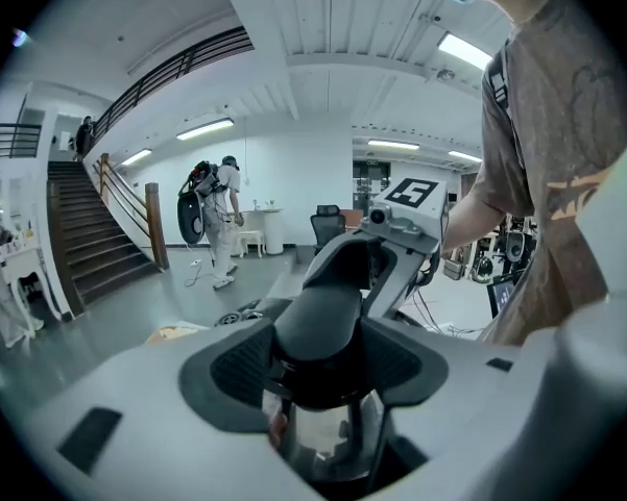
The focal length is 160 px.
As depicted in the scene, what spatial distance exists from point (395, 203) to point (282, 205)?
2.78m

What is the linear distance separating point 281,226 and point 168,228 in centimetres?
294.9

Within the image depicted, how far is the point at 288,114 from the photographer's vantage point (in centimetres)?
227.9

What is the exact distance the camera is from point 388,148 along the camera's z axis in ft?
11.25

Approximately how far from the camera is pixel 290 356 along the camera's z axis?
0.08m

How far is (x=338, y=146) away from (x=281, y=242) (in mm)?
1995

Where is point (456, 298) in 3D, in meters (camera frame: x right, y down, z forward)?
(1.842, 0.643, 1.570)

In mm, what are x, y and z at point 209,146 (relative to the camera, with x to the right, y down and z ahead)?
(-2125, -2093, 2451)

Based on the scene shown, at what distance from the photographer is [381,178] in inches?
172.92

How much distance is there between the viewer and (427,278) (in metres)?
0.16

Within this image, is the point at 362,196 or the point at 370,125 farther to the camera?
the point at 362,196

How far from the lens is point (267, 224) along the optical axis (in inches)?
95.69

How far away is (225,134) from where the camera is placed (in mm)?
2392

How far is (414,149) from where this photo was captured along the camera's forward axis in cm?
332.2

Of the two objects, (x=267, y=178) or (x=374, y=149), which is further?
(x=374, y=149)

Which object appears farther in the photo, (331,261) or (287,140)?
(287,140)

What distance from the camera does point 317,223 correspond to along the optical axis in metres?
2.13

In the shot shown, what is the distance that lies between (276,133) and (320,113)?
35.21 inches

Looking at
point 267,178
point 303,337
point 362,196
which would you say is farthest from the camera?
point 362,196

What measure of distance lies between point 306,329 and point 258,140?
3299 mm

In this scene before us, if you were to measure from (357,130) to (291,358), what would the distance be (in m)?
4.01

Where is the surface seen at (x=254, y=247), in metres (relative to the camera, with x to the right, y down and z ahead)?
(-1.077, -0.052, 2.738)

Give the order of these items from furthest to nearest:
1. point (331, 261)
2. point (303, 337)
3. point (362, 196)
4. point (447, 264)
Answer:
point (362, 196)
point (447, 264)
point (331, 261)
point (303, 337)
